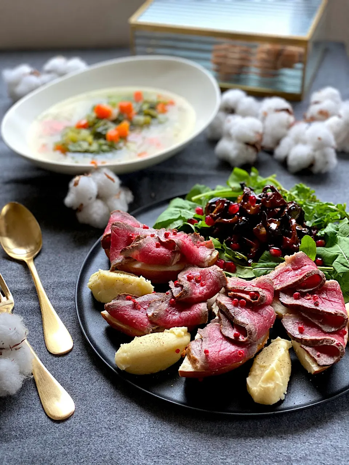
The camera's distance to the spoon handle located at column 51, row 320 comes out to seventy centimetres.
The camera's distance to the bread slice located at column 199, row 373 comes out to sixty-one centimetres.
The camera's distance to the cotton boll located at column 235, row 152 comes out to ninety-one centimetres.
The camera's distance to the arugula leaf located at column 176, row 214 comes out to seventy-six centimetres.
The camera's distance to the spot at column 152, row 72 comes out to one hundred four centimetres.
